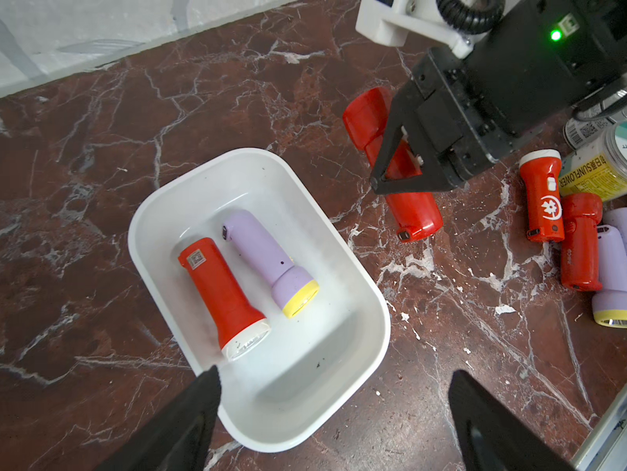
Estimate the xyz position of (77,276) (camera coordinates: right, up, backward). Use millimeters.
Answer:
(-248, -40, -300)

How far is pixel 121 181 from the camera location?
0.335 metres

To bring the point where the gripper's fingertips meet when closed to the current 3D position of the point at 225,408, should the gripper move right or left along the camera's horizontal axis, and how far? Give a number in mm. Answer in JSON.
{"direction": "left", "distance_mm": 77}

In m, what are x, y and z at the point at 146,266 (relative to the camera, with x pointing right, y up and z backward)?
(-0.146, -0.025, -0.245)

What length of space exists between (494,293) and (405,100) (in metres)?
0.286

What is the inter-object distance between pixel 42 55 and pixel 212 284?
15.29 inches

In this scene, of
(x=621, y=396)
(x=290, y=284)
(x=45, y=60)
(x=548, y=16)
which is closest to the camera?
(x=548, y=16)

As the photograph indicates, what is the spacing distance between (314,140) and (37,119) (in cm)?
34.2

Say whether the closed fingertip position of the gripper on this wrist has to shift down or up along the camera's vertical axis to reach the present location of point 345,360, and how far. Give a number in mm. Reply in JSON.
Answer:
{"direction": "down", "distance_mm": 75}

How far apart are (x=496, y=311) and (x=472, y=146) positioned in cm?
27.5

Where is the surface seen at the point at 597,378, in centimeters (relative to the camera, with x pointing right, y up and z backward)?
(35.1, -16.4, -29.8)

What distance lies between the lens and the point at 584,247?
313 mm

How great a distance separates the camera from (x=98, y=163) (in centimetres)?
34.0

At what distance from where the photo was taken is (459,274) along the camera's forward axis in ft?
1.072

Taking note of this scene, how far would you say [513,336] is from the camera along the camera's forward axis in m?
0.307

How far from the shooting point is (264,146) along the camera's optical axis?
36.3 centimetres

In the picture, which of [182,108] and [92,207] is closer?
[92,207]

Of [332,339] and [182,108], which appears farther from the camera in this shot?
[182,108]

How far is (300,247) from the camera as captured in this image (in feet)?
1.055

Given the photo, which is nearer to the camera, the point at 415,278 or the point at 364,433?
the point at 364,433

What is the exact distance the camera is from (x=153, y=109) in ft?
1.206

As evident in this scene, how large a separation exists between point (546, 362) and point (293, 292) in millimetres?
319

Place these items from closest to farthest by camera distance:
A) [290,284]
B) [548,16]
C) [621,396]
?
1. [548,16]
2. [290,284]
3. [621,396]

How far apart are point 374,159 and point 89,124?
366 millimetres

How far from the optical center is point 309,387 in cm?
27.5

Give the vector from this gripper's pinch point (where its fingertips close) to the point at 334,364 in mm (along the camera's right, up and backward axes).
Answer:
(16, -80, -189)

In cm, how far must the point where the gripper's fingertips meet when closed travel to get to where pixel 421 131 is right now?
13.5
